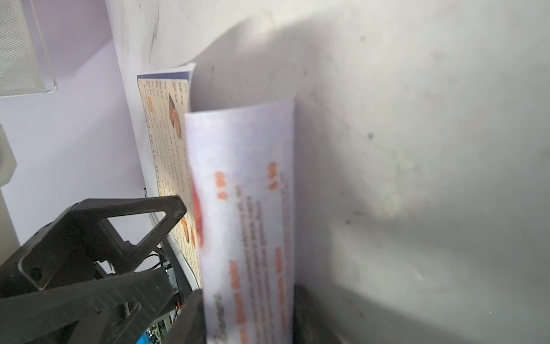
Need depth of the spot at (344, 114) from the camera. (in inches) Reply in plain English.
2.5 in, roughly.
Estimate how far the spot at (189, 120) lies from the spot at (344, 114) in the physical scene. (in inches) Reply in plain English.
1.6 in
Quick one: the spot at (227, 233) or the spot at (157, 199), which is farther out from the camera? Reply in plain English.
It's the spot at (157, 199).
